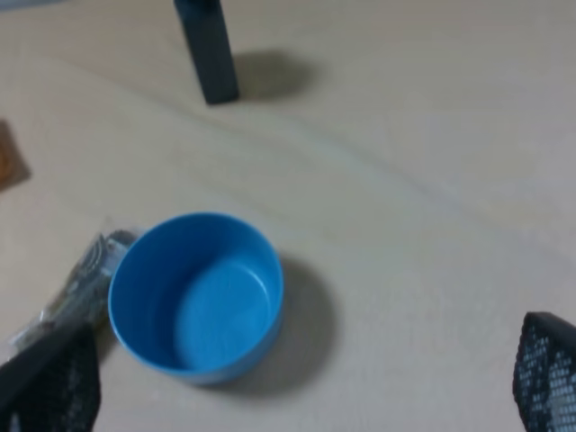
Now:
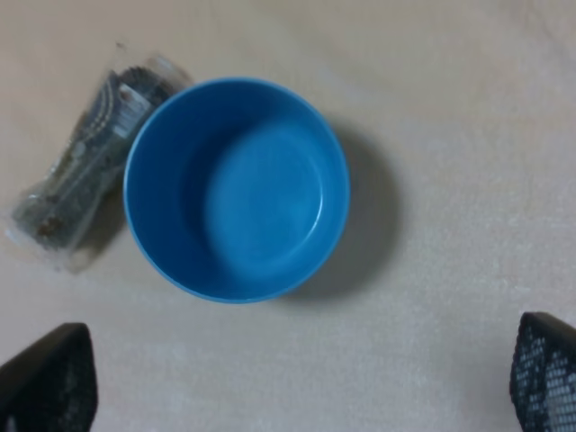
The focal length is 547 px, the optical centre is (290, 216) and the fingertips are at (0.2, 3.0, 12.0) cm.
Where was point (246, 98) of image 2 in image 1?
[203, 231]
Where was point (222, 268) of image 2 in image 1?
[190, 367]
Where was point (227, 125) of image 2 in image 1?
[191, 262]
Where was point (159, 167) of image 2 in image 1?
[137, 291]
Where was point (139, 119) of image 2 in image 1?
[121, 262]
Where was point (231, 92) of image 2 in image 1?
[191, 225]
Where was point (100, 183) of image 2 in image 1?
[89, 312]
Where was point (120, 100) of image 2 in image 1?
[107, 249]
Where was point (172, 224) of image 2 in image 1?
[147, 339]
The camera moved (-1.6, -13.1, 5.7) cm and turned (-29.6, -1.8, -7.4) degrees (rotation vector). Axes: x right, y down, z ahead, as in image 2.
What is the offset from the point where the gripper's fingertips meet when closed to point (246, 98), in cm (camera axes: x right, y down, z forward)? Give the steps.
Same point in image 1: (203, 231)
Lens distortion: small
Without the rotation = (203, 231) rotated by (29.6, 1.8, 7.4) degrees = (229, -86)
Parallax in y = -86 - 98 = -184 px
Pixels from centre = -86 - 216 = -302 px
Depth = (focal length * move down - pixels from centre * move ahead) / parallax = (547 * (-13.1) - (-302) * 5.7) / (-184) = (-7165.7 - (-1721.4)) / (-184) = -5444.3 / (-184) = 29.6 cm
Right of the camera = (x - centre x) * depth / focal length = (246 - 290) * 29.6 / 547 = -2.4 cm
Down from the camera = (y - centre y) * depth / focal length = (98 - 216) * 29.6 / 547 = -6.4 cm
From the fingertips = (right, down, depth) - fingertips = (-2.4, -6.4, 29.6) - (0.2, 3.0, 12.0) = (-2.6, -9.4, 17.6) cm
If I closed now, would that point be between the fingertips? no
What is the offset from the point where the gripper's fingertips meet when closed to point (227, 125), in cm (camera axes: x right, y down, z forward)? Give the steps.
Same point in image 1: (191, 262)
Lens distortion: small
Without the rotation = (191, 262) rotated by (29.6, 1.8, 7.4) degrees = (214, -49)
Parallax in y = -49 - 125 = -174 px
Pixels from centre = -49 - 216 = -265 px
Depth = (focal length * move down - pixels from centre * move ahead) / parallax = (547 * (-13.1) - (-265) * 5.7) / (-174) = (-7165.7 - (-1510.5)) / (-174) = -5655.2 / (-174) = 32.5 cm
Right of the camera = (x - centre x) * depth / focal length = (227 - 290) * 32.5 / 547 = -3.7 cm
Down from the camera = (y - centre y) * depth / focal length = (125 - 216) * 32.5 / 547 = -5.4 cm
From the fingertips = (right, down, depth) - fingertips = (-3.7, -5.4, 32.5) - (0.2, 3.0, 12.0) = (-3.9, -8.4, 20.5) cm
If I closed now, would that point be between the fingertips? no
